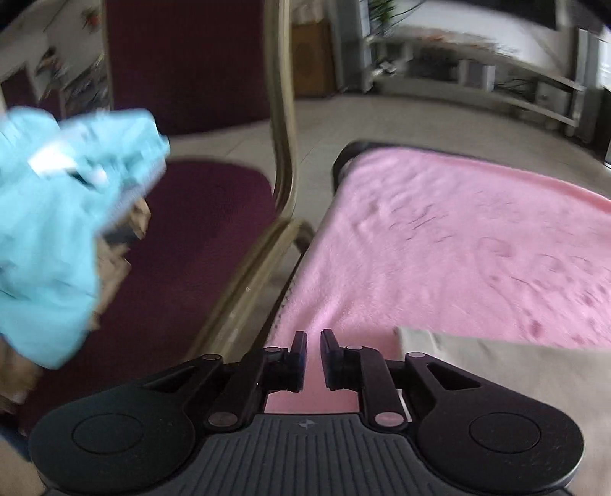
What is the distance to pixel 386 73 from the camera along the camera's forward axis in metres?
1.658

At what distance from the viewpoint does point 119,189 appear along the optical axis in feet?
0.606

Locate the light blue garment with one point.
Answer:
[50,228]

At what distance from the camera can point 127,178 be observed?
7.55 inches

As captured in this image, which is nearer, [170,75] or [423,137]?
[170,75]

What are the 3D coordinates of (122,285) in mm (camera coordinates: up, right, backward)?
(-13, -150, -196)

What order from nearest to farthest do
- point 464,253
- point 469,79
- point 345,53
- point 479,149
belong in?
point 464,253 < point 479,149 < point 469,79 < point 345,53

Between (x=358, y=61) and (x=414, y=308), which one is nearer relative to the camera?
(x=414, y=308)

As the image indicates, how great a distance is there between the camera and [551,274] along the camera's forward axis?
0.691 feet

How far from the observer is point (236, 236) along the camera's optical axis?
245 millimetres

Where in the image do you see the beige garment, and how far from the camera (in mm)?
(508, 377), 156 mm

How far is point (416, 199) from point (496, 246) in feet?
0.356

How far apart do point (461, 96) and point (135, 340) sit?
7.632 ft

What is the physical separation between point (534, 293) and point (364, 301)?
0.167 metres

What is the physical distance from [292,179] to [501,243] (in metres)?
0.250

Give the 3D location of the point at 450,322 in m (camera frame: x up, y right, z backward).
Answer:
(-0.041, 0.110, -0.197)

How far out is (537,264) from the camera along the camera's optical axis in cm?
22.1

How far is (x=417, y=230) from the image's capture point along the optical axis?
10.73 inches

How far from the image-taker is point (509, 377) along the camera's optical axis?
0.156 m
